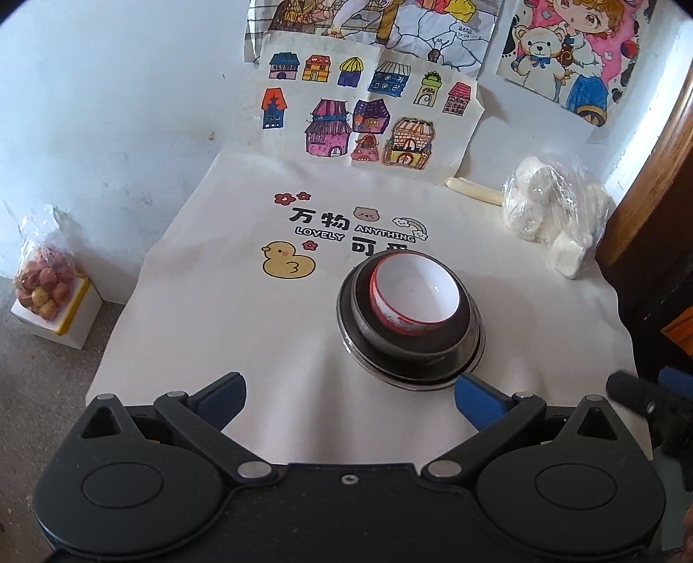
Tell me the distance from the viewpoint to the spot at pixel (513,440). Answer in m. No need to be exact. Roughly 0.07 metres from the viewpoint.
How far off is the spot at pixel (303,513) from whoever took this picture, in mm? Approximately 48 millimetres.
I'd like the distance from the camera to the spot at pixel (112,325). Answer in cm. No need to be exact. That's 92 centimetres.
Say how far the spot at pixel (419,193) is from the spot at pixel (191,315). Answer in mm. Around 411 millimetres, point to point.
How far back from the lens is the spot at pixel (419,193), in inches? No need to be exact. Somewhere near 21 inches.
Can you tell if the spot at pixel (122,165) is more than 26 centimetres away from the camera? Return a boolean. true
